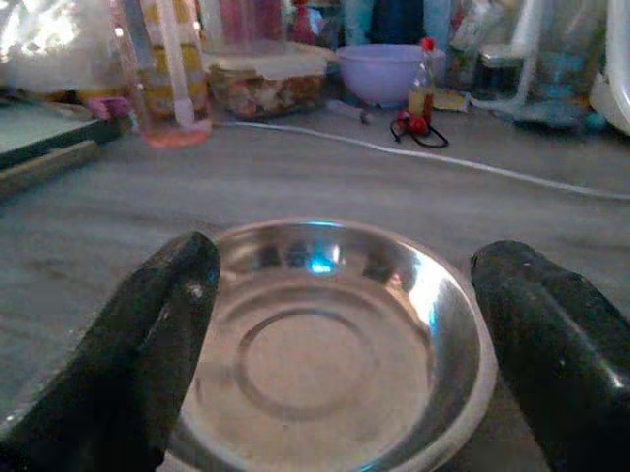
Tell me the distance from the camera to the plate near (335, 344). about 17.4 centimetres
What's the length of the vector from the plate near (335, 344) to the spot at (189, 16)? about 32.3 centimetres
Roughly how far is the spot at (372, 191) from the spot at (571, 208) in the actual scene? about 13.9 centimetres
